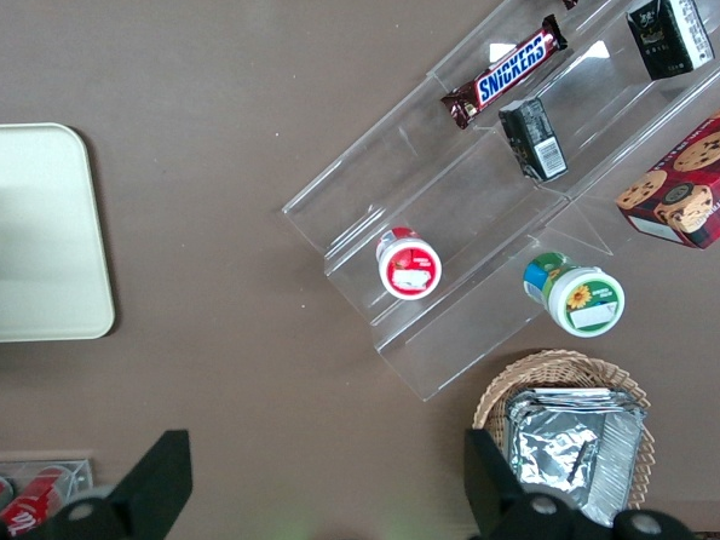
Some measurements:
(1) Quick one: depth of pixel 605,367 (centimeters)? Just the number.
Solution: 59.9
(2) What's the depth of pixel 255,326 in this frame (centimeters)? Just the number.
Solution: 59.6
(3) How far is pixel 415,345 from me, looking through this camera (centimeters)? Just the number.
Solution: 56.8
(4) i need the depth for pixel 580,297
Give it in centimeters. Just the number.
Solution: 35.6
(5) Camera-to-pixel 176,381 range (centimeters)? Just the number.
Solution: 61.3
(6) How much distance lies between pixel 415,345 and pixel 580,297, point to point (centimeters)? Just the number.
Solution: 24.3
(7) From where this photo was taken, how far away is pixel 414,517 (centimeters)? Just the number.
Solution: 67.8
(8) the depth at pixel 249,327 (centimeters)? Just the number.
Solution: 59.6
